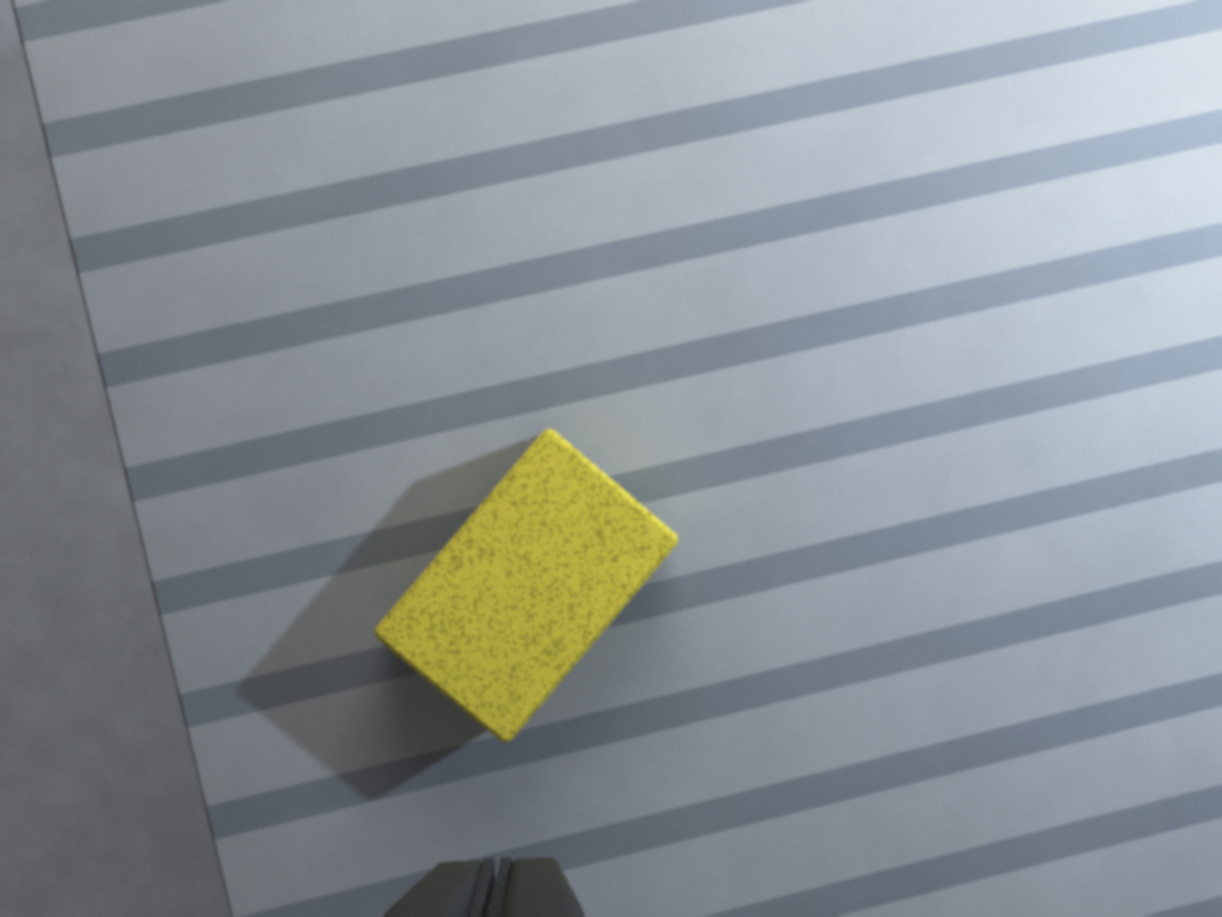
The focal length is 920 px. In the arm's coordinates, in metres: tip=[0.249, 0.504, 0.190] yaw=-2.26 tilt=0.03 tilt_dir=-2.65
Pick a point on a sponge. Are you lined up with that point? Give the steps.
Sponge: pixel (526, 586)
Spot straight below the gripper: (538, 611)
Gap right in the image ≈ -0.005 m
Gap up in the image ≈ 0.010 m
Image right, in the arm's axes = (cos(yaw), sin(yaw)) = (cos(-2.26), sin(-2.26)) = (-0.636, -0.772)
Image up, in the arm's axes = (-sin(yaw), cos(yaw)) = (0.772, -0.636)
Move = gap right × image right + gap up × image up = -0.005 × (-0.636, -0.772) + 0.010 × (0.772, -0.636) = (0.011, -0.003) m
Goal = tip + move = (0.249, 0.504) + (0.011, -0.003) = (0.260, 0.501) m
Length of the move = √(0.011² + (-0.003)²) = 0.011 m
Lined up (within 0.02 m)? 0.011 < 0.02, so yes
